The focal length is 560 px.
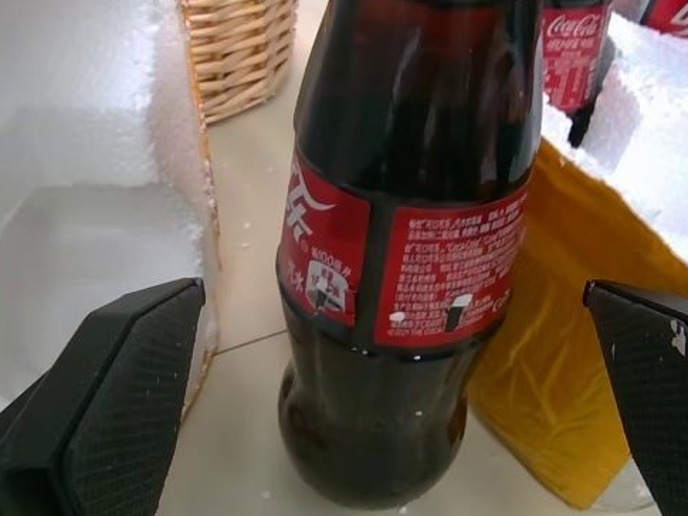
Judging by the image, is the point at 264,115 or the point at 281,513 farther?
the point at 264,115

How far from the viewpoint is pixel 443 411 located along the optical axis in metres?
0.15

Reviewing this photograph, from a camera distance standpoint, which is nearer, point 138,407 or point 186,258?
point 138,407

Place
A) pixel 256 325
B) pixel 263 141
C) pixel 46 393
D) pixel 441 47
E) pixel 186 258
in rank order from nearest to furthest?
pixel 46 393 < pixel 441 47 < pixel 186 258 < pixel 256 325 < pixel 263 141

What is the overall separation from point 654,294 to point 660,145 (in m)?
0.10

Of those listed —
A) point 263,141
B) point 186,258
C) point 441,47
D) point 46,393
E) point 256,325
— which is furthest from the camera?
point 263,141

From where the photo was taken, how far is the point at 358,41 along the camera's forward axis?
3.97 inches

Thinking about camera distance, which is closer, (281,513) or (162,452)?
(162,452)

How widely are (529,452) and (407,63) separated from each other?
140 mm

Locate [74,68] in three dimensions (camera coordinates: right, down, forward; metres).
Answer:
(-0.052, -0.037, 0.108)

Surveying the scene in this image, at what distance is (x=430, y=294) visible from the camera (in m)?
0.12

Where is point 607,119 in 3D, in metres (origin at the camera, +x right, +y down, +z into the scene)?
(0.087, -0.046, 0.185)

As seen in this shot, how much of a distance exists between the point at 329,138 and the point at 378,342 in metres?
0.04

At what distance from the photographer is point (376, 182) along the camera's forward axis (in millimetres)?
105

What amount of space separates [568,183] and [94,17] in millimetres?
103

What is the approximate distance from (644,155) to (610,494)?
10.8 cm

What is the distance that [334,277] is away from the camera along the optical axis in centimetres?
12.0

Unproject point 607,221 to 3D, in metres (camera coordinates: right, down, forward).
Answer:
(0.055, -0.008, 0.117)

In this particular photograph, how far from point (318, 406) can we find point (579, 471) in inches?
3.20

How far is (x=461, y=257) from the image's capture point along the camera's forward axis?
0.368 ft

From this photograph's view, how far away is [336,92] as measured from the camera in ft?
0.35

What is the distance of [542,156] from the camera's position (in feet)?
0.41

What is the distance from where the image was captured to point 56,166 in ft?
0.37
